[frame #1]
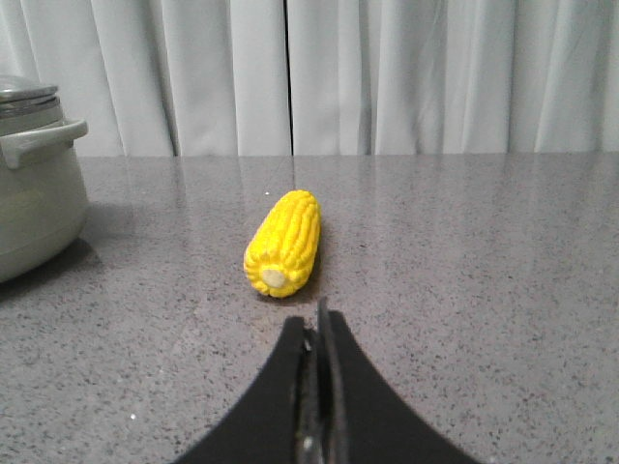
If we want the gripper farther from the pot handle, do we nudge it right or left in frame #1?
Right.
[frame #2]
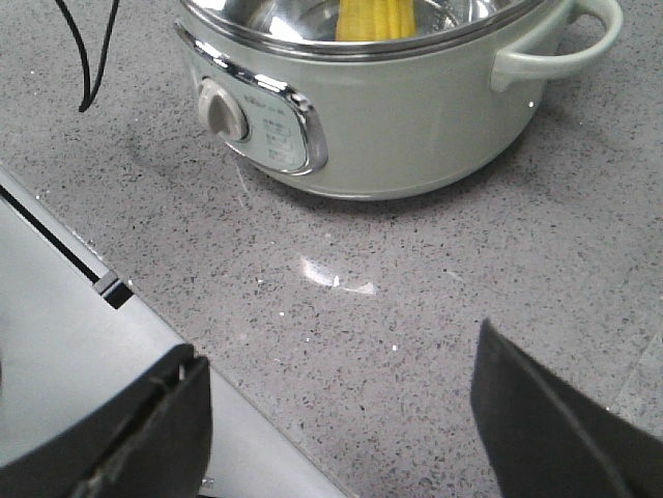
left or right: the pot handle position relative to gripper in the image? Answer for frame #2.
Right.
